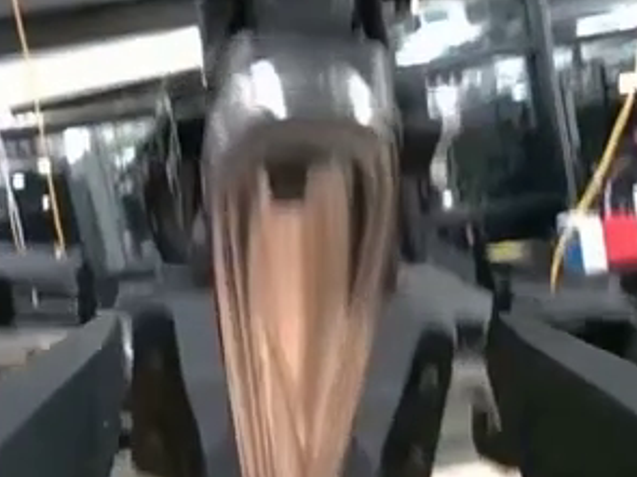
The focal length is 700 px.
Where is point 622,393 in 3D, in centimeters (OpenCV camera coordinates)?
(3.3, 1.7, 8.1)

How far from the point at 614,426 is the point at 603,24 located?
13.475 ft

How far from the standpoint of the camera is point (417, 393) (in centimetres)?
17.8

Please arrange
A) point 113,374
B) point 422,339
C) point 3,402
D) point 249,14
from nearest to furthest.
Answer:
point 3,402 → point 113,374 → point 422,339 → point 249,14

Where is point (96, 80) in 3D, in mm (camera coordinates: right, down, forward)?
(-1255, -887, 3801)

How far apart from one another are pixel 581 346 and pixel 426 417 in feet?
0.304

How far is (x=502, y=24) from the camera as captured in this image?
12.277 feet

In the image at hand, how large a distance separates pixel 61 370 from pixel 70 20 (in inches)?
162.25

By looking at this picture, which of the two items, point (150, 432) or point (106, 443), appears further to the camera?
point (150, 432)

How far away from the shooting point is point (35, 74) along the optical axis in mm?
3784

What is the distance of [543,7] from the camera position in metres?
3.735

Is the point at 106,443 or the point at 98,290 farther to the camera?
the point at 98,290

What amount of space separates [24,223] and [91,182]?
45.5 cm

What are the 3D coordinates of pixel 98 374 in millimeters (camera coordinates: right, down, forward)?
(-28, 17, 87)

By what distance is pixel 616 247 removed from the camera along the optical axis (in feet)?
8.242

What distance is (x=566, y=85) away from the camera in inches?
147.85

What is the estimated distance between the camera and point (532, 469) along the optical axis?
0.097m

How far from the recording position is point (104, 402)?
9.1cm

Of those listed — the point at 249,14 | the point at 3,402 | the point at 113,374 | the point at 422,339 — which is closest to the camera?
the point at 3,402

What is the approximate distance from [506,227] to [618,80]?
0.959 meters

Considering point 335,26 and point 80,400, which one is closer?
point 80,400

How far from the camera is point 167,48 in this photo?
381.0 centimetres
